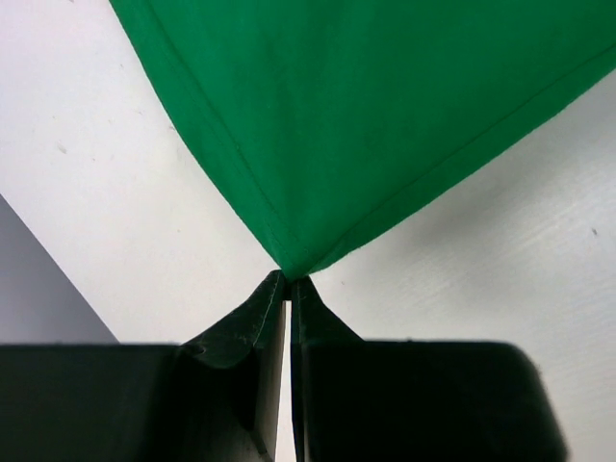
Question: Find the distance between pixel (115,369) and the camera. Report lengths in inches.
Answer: 1.3 in

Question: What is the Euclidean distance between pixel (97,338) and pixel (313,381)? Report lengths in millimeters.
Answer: 415 mm

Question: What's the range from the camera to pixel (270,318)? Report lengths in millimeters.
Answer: 97 mm

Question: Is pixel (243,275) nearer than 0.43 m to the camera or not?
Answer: yes

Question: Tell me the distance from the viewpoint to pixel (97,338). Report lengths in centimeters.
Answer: 37.9 cm

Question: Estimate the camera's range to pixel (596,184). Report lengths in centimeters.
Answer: 17.4 cm

